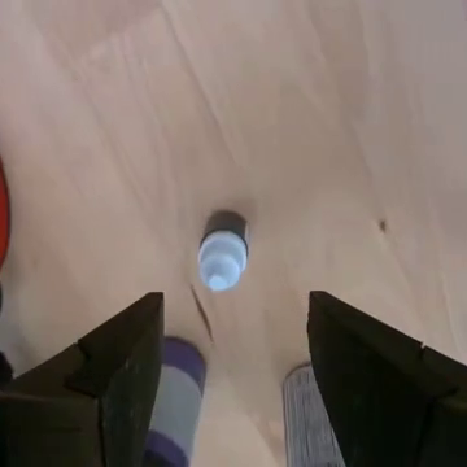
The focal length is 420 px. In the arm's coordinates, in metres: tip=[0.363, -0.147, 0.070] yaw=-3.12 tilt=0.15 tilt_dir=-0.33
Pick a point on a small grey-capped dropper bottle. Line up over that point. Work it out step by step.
Small grey-capped dropper bottle: pixel (225, 248)
Where the gripper would land: (247, 256)
Error right in the image ≈ -0.008 m
Error up in the image ≈ 0.003 m
Image right, in the arm's axes = (cos(yaw), sin(yaw)) = (cos(-3.12), sin(-3.12)) = (-1.000, -0.022)
Image up, in the arm's axes = (-sin(yaw), cos(yaw)) = (0.022, -1.000)
Move = error right · image right + error up · image up = -0.008 · (-1.000, -0.022) + 0.003 · (0.022, -1.000) = (0.008, -0.003) m
Target = tip + move = (0.363, -0.147) + (0.008, -0.003) = (0.371, -0.150) m
Length of the move = √(0.008² + (-0.003)²) = 0.009 m
Lined up before the move (within 0.02 m)? 0.009 < 0.02, so yes
